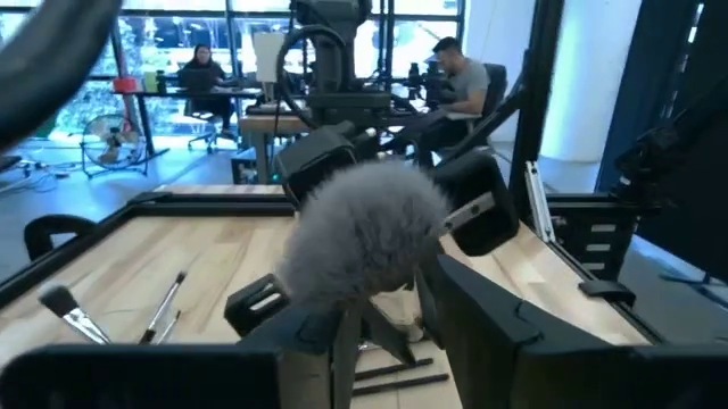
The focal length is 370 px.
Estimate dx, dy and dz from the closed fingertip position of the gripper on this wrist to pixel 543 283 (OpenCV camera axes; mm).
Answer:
(228, 82, 386)

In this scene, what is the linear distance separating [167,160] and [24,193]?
1.194 metres

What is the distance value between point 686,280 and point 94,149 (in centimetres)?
508.6

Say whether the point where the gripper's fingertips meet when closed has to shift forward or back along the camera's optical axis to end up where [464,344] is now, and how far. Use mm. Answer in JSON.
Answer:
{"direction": "back", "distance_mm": 28}

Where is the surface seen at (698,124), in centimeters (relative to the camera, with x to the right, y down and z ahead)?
(55.8, -14.1, 61.2)

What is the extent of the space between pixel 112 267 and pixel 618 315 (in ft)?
2.211

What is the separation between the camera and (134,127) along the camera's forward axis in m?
3.842

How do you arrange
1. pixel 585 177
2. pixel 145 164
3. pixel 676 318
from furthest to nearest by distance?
pixel 145 164
pixel 585 177
pixel 676 318

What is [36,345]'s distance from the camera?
14.96 inches

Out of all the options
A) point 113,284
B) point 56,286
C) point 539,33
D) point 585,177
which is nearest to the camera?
point 56,286

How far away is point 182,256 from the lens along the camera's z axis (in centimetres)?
56.1

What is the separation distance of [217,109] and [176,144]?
0.710 metres

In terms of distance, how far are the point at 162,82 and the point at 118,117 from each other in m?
0.642

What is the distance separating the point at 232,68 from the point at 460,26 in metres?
2.220

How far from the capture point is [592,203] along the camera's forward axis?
2.341ft

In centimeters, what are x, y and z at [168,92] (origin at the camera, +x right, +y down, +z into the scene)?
(-194.9, -114.4, 361.0)

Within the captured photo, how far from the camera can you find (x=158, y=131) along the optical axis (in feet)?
13.073

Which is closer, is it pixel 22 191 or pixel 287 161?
pixel 287 161

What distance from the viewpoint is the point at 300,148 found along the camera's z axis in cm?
23.7

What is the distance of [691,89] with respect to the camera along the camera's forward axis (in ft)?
6.589

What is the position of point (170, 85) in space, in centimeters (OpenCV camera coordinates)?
(-197.1, -123.2, 367.2)

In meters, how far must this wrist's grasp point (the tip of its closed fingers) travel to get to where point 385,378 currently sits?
0.274

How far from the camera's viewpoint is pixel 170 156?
4022mm

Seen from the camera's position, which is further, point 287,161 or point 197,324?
point 197,324

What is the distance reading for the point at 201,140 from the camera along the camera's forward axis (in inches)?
159.52

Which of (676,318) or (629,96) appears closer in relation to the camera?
(676,318)

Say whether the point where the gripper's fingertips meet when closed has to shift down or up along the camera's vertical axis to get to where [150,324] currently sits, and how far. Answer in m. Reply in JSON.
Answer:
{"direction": "down", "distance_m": 0.112}
